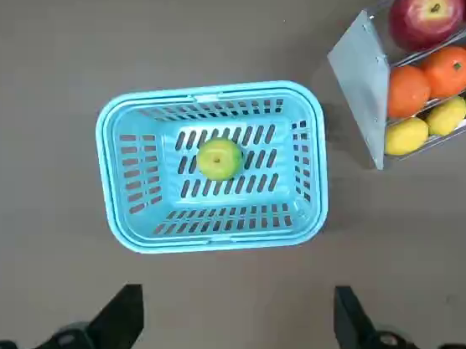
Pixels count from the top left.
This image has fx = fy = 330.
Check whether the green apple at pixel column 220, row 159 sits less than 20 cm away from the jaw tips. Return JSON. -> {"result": false}
